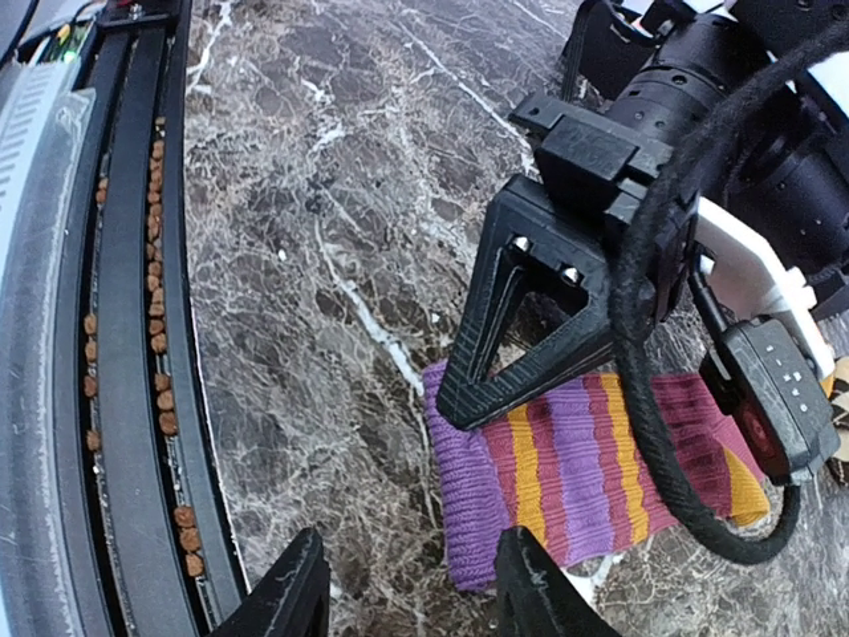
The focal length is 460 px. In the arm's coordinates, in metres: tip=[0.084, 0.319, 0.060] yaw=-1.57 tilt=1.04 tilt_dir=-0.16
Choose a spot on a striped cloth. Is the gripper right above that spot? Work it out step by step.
Striped cloth: pixel (559, 470)
Where the gripper would land: (372, 559)
Error right in the picture ~ 0.068 m
Error up in the picture ~ 0.032 m
Picture right, in the arm's axes = (cos(yaw), sin(yaw)) = (cos(-1.57), sin(-1.57)) = (0.001, -1.000)
Picture up, in the arm's axes = (-sin(yaw), cos(yaw)) = (1.000, 0.001)
Move = error right * picture right + error up * picture up = 0.068 * (0.001, -1.000) + 0.032 * (1.000, 0.001) = (0.032, -0.068) m
Goal = tip + move = (0.084, 0.319) + (0.032, -0.068) = (0.116, 0.251) m
Distance to move = sqrt(0.032**2 + (-0.068)**2) = 0.075 m
Lined up (within 0.02 m)? 0.075 >= 0.02, so no
